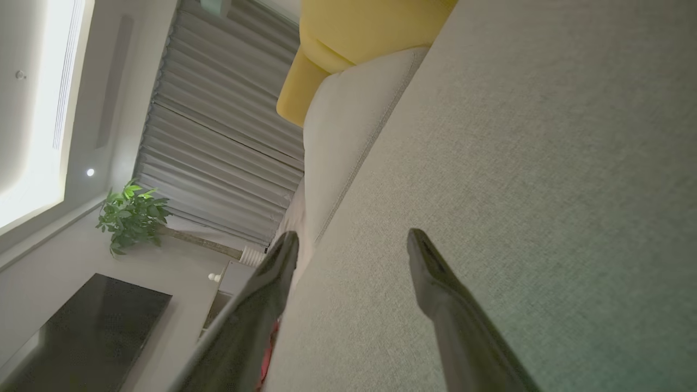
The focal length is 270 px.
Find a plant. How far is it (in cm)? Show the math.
Pixel: (130, 214)
Edges: (119, 255), (144, 190)
Span in the image = sqrt((144 - 119)^2 + (255 - 190)^2) = 70 px
Actual span ≈ 80.1 cm
Depth = focal length * actual span / span in the image = 270 * 80.1 / 70 = 309.0 cm
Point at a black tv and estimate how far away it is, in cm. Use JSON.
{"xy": [82, 326], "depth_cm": 207.6}
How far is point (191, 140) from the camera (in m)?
3.571
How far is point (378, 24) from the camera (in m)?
0.653
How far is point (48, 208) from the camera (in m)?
2.666
